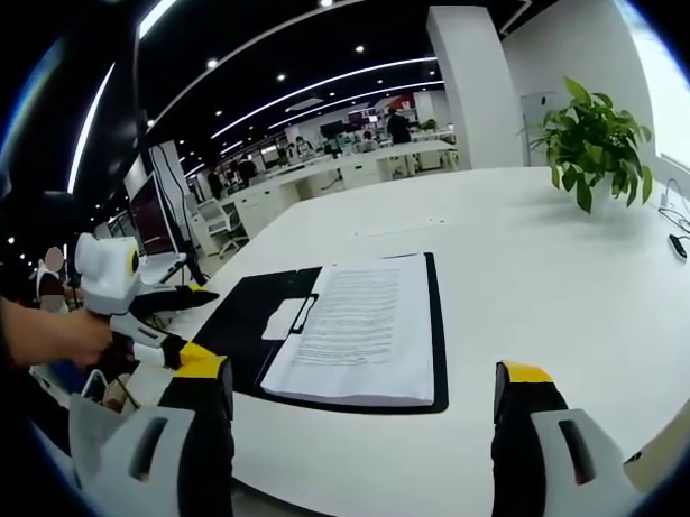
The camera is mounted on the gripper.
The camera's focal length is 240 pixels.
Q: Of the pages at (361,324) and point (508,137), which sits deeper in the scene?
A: Point (508,137)
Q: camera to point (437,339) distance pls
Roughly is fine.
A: 1 foot
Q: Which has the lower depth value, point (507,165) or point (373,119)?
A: Point (507,165)
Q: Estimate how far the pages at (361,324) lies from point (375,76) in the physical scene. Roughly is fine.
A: 22 feet
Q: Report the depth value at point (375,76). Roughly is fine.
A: 16 feet
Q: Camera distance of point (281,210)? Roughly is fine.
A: 9 feet
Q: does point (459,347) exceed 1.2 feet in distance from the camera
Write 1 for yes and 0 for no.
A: 0
